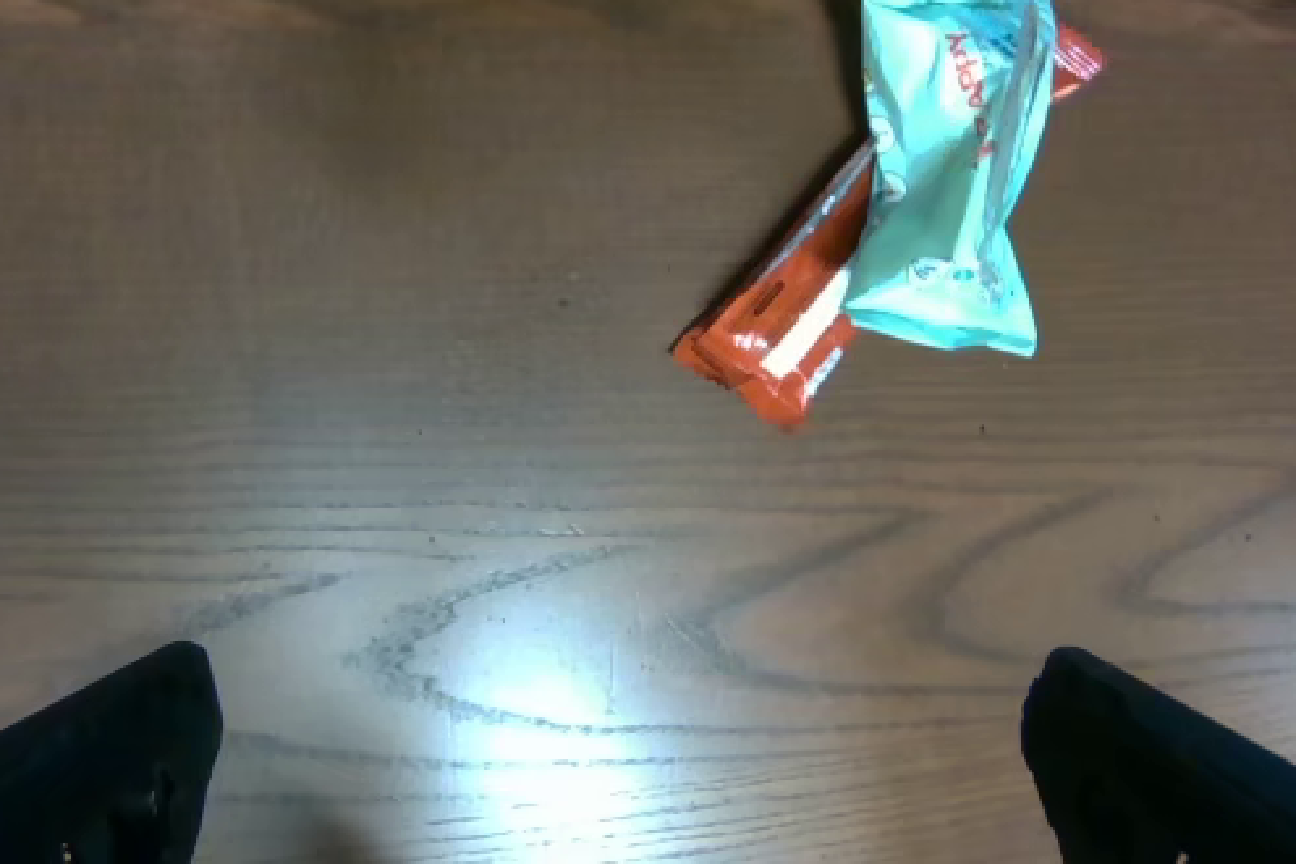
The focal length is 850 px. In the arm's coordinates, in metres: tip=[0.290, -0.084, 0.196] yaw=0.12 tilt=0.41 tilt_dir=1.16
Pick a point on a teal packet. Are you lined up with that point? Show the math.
Teal packet: pixel (962, 37)
Going straight down, the gripper lands at: (485, 429)
Offset right in the image ≈ 0.144 m
Offset up in the image ≈ 0.127 m
Image right, in the arm's axes = (cos(yaw), sin(yaw)) = (cos(0.12), sin(0.12)) = (0.993, 0.120)
Image up, in the arm's axes = (-sin(yaw), cos(yaw)) = (-0.120, 0.993)
Move = offset right × image right + offset up × image up = 0.144 × (0.993, 0.120) + 0.127 × (-0.120, 0.993) = (0.128, 0.143) m
New position = tip + move = (0.290, -0.084) + (0.128, 0.143) = (0.418, 0.059) m
Distance to move = √(0.128² + 0.143²) = 0.192 m
Lined up (within 0.02 m)? 0.192 ≥ 0.02, so no
